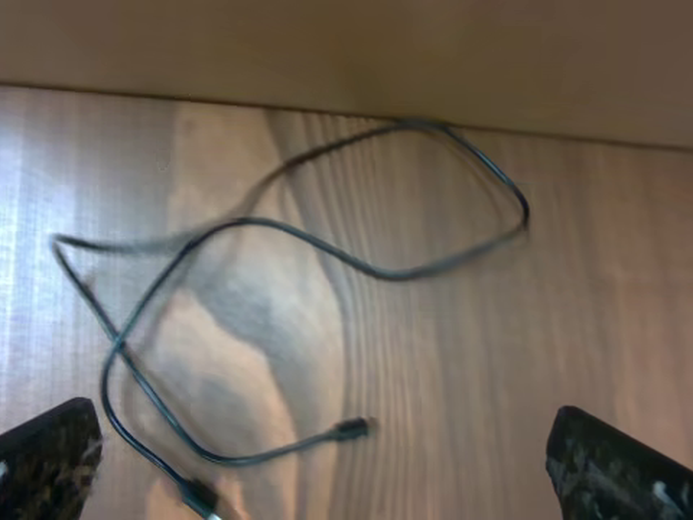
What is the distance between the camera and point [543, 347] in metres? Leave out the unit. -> 0.290
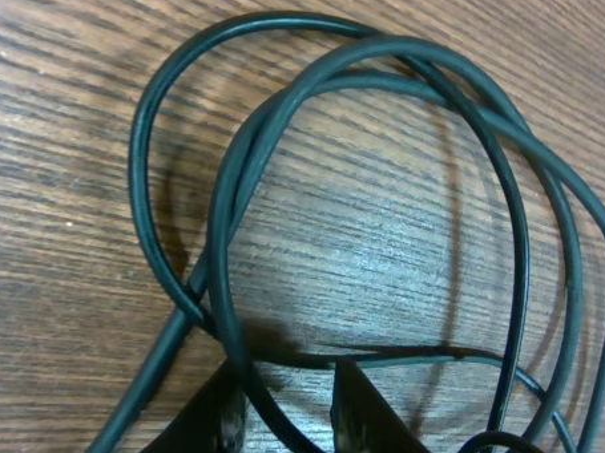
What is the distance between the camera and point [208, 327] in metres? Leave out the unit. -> 0.090
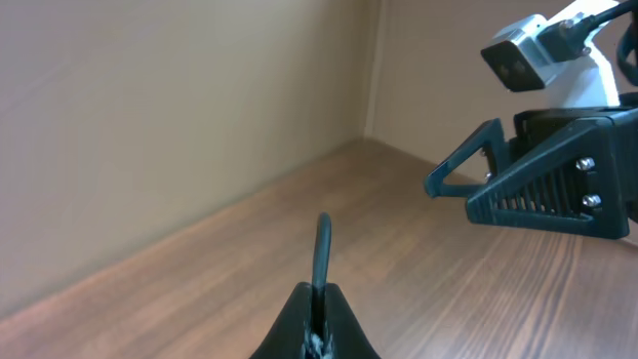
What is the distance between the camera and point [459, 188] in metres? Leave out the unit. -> 0.266
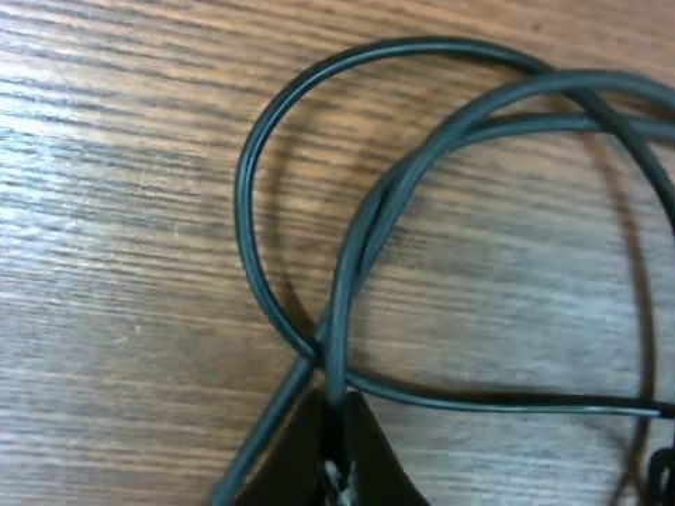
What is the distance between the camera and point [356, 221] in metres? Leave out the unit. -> 0.093
